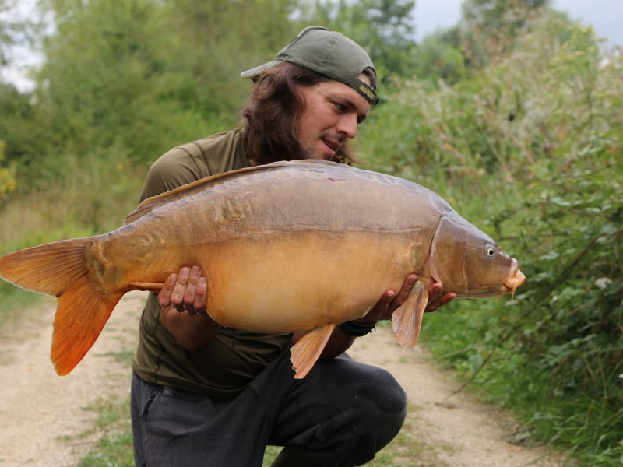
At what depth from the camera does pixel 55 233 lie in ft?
30.9

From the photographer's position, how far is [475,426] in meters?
3.68

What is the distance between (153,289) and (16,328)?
4.63 metres

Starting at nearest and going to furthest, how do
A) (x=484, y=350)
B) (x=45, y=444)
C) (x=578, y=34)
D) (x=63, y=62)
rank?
(x=45, y=444) < (x=484, y=350) < (x=578, y=34) < (x=63, y=62)

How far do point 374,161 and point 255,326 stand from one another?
242 inches

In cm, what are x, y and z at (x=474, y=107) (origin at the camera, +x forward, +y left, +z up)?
(691, -153, 118)

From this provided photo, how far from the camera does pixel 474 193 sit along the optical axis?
241 inches

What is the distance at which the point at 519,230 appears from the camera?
14.1 feet

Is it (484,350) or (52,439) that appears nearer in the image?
(52,439)

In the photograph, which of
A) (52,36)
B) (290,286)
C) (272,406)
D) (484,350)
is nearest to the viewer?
(290,286)

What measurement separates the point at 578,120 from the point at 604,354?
2.13 m

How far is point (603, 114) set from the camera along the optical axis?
4.74 meters

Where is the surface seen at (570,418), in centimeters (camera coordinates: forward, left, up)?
(328, -115, -82)

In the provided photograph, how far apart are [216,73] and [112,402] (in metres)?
20.0

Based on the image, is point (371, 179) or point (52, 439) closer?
point (371, 179)

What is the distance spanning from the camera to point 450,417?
379 cm

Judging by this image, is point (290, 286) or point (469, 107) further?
point (469, 107)

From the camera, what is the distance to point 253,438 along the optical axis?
2307 mm

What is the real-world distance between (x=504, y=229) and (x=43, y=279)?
365 cm

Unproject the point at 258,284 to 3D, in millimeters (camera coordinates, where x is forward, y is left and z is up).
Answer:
(1704, 122, -118)

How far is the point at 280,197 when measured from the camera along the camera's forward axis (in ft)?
5.71

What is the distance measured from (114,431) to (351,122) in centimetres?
211

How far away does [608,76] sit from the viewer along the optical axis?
516cm
